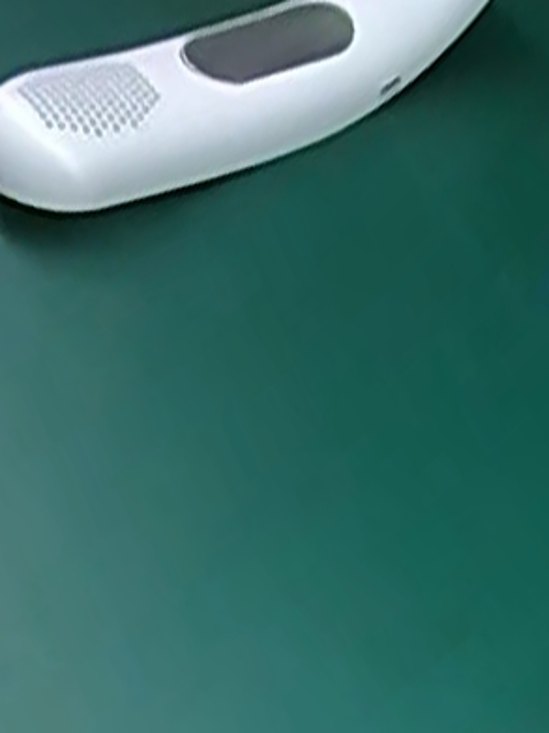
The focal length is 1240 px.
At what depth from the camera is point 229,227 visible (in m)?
0.375

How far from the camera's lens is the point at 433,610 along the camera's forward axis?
438mm

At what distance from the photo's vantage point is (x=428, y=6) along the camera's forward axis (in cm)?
41.4

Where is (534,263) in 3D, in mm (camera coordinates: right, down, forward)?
(86, -34, 420)

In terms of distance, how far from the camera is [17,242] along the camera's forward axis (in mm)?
363

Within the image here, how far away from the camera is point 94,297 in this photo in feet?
1.216

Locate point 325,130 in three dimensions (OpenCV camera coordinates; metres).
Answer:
(0.016, -0.073, 0.401)

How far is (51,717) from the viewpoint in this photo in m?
0.404

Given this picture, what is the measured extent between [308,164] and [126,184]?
5.8 centimetres

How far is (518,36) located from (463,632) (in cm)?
20.2

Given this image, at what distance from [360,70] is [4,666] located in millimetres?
220

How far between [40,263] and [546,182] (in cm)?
16.3

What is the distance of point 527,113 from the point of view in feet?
1.325

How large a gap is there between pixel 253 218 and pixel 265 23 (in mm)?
64

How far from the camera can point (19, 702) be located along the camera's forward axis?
0.397 meters

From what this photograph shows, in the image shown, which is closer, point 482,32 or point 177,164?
point 177,164

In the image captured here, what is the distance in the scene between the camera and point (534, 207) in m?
0.411

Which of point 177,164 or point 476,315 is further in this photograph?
point 476,315

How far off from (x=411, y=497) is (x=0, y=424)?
0.483ft

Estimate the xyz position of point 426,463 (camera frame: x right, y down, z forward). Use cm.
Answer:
(5.3, 3.4, 43.0)
